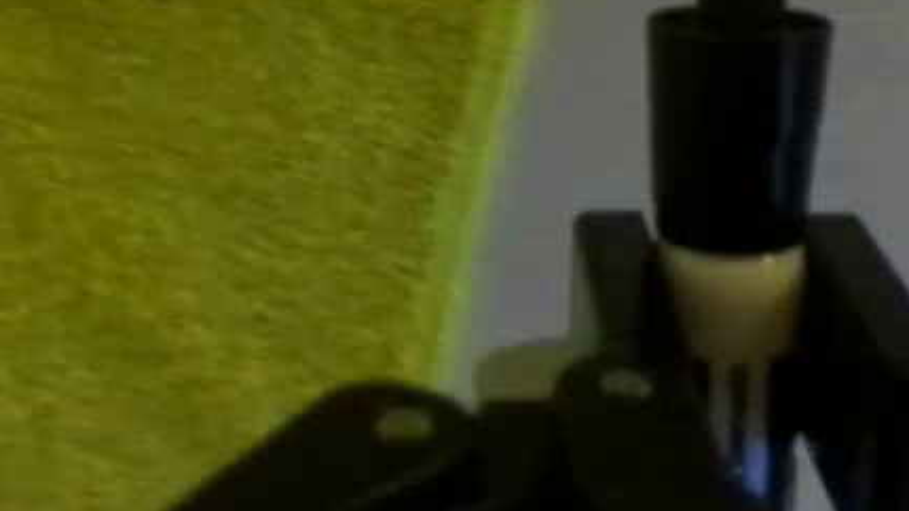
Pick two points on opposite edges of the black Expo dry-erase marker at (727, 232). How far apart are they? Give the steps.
Physical size: about 1.5 cm
Opposite edges: (657, 226), (802, 239)
Size in pixels = sqrt((802 - 657)^2 + (239 - 226)^2) = 146 px
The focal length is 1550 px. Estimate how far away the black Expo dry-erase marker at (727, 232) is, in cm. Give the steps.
Depth = focal length * physical size / size in pixels = 1550 * 1.5 / 146 = 15.9 cm
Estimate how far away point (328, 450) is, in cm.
11.6
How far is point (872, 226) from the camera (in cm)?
23.8
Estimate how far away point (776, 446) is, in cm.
16.0
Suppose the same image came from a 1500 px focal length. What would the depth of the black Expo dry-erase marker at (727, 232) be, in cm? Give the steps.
Depth = focal length * physical size / size in pixels = 1500 * 1.5 / 146 = 15.4 cm
